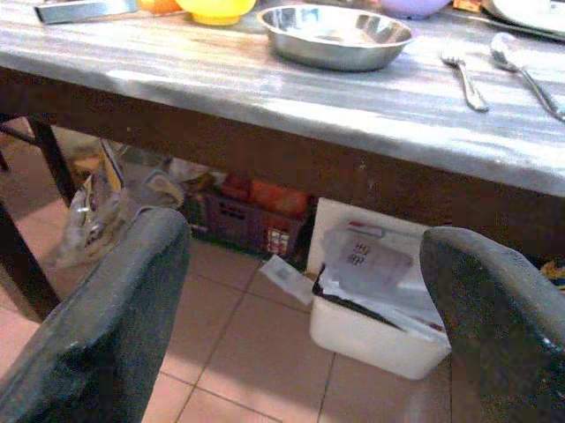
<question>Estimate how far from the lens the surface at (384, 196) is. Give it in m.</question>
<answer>The camera is 0.304 metres from the surface at (384, 196).</answer>
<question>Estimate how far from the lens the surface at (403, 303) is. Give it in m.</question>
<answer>The camera is 0.704 metres from the surface at (403, 303).</answer>
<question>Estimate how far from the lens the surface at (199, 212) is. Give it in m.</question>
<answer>The camera is 1.101 metres from the surface at (199, 212).</answer>
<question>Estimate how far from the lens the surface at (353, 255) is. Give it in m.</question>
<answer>The camera is 0.788 metres from the surface at (353, 255).</answer>
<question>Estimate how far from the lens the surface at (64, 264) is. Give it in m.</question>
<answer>The camera is 1.038 metres from the surface at (64, 264).</answer>
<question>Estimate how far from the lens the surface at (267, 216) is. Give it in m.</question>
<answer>The camera is 1.014 metres from the surface at (267, 216).</answer>
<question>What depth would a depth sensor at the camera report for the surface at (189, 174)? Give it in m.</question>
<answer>Around 1.032 metres.</answer>
